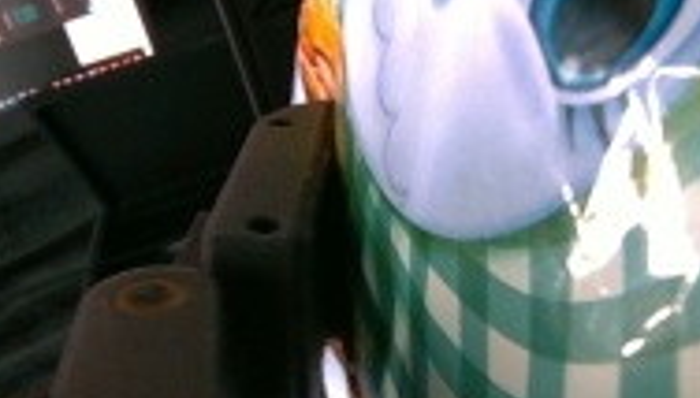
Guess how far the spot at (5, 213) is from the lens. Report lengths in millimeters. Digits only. 2189
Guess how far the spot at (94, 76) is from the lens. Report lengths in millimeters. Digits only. 1739
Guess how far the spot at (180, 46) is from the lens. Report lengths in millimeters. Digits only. 1762
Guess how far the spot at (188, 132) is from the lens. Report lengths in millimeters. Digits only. 1893
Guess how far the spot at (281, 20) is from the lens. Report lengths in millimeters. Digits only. 1920
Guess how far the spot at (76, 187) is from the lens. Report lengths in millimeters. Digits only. 2197
